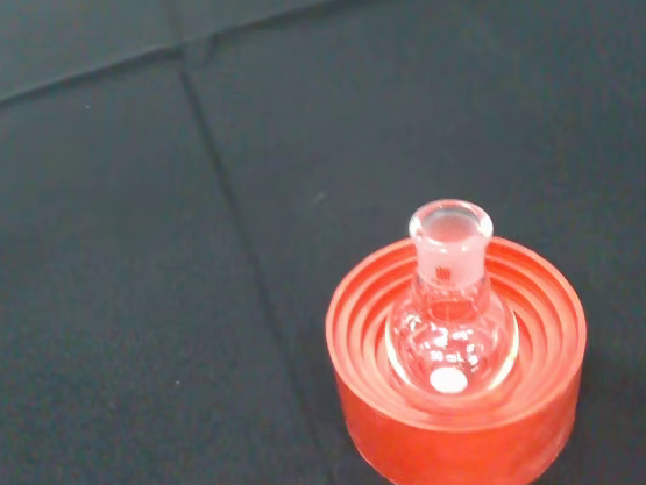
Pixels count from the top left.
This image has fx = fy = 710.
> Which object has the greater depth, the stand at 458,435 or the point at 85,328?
the point at 85,328
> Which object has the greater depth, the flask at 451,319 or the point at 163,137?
the point at 163,137
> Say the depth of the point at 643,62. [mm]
438mm
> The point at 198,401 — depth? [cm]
31.5cm
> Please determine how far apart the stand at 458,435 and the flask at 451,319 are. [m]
0.040m
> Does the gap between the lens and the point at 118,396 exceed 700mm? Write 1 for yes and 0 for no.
0
